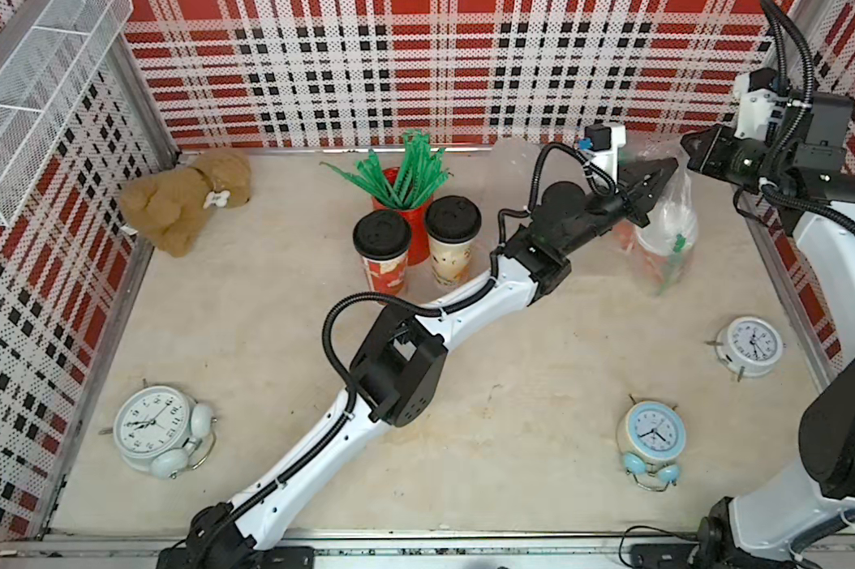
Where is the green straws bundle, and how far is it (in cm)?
(423, 168), 97.4 cm
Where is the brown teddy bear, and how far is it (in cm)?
(171, 207), 99.3 cm
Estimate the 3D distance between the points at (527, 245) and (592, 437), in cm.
30.5
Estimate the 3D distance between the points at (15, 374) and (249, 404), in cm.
31.5
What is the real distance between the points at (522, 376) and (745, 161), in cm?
44.9
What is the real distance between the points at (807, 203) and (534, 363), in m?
0.476
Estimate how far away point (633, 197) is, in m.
0.783
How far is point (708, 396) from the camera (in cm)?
90.5
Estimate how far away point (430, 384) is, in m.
0.673
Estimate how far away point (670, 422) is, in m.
0.833
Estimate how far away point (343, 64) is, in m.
1.122
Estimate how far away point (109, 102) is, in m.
1.067
